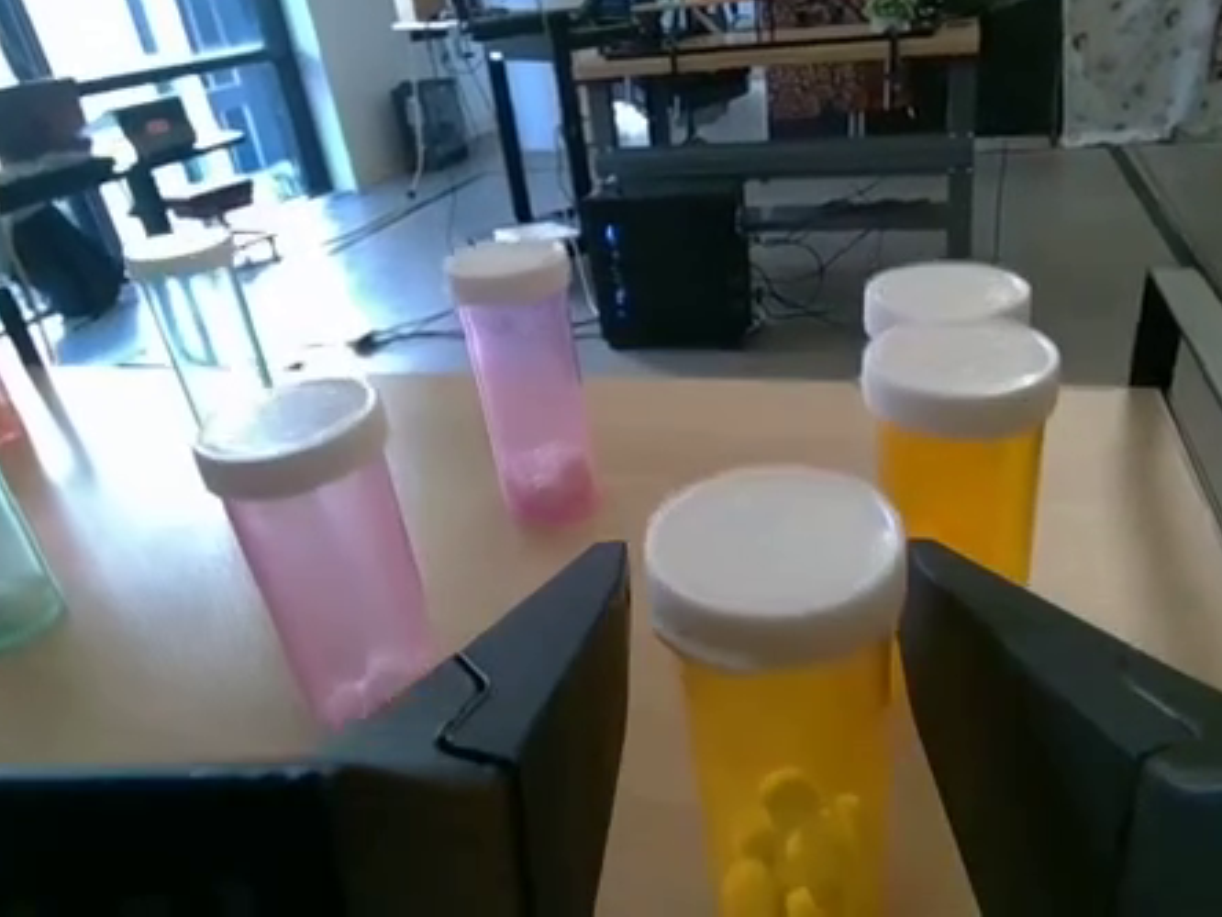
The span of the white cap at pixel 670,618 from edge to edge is 2.4 centimetres.
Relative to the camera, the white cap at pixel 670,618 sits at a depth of 8.6 centimetres.
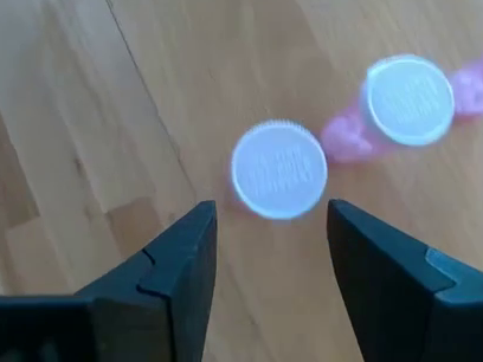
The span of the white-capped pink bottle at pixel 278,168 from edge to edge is 2.8 centimetres.
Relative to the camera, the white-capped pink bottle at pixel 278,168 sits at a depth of 11.2 centimetres.
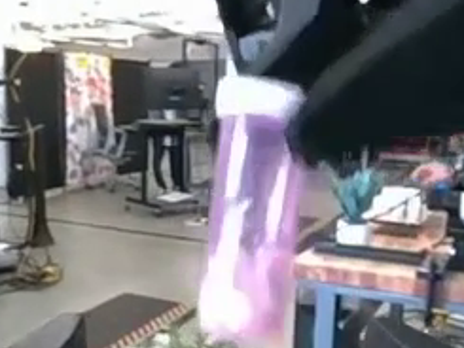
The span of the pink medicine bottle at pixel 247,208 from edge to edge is 1.5 centimetres.
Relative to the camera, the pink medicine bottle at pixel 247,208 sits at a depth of 10.8 centimetres.
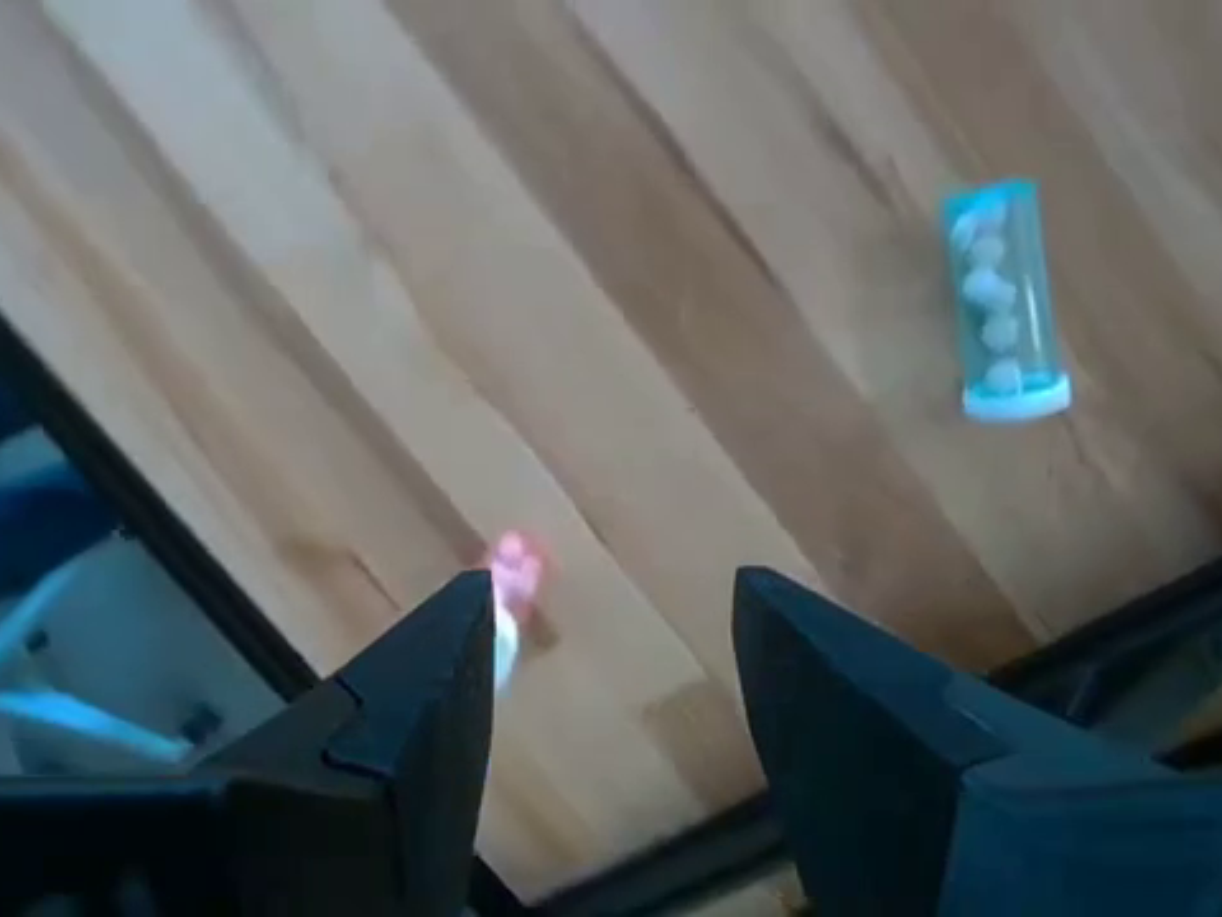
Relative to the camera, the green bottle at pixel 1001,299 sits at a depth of 22.9 centimetres.
